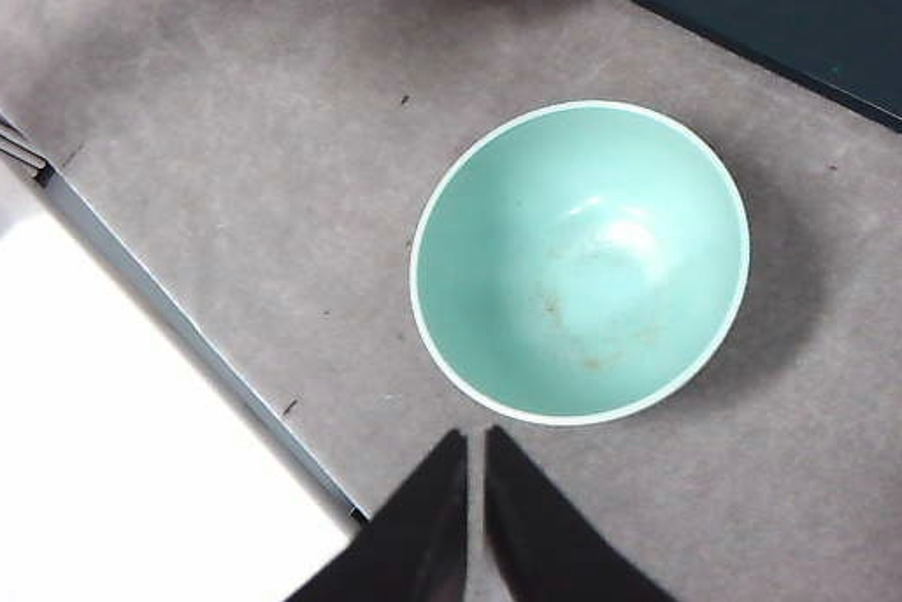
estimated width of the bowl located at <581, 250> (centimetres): 12.4
